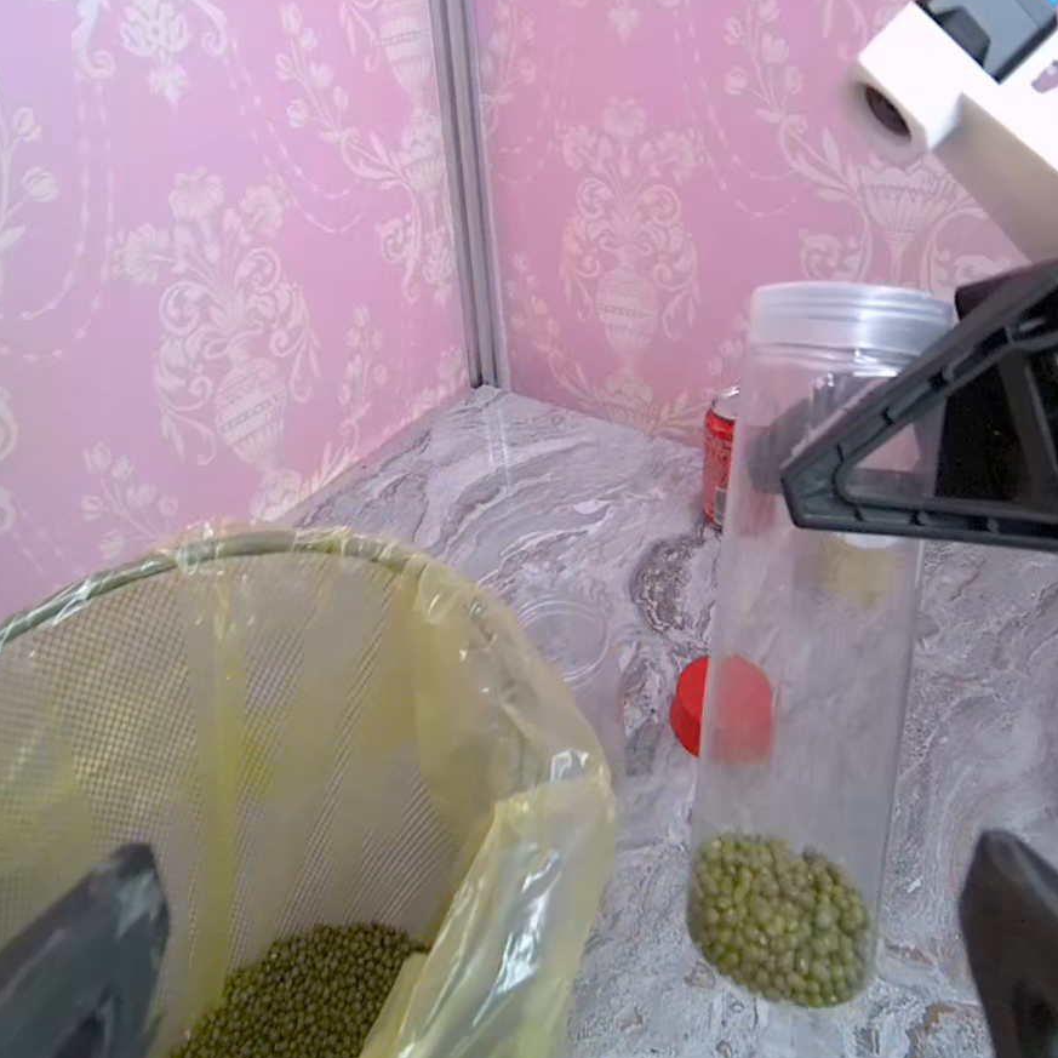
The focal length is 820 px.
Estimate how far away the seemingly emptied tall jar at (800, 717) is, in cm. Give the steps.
True size ≈ 19.1 cm
Endpoints: (766, 995), (854, 285)
Size in pixels = √((854 - 766)² + (995 - 285)²) = 715 px
Distance from the camera = focal length × true size / size in pixels = 820 × 19.1 / 715 = 21.9 cm
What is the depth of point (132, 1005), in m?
0.088
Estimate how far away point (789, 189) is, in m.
0.761
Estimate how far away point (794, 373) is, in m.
0.216
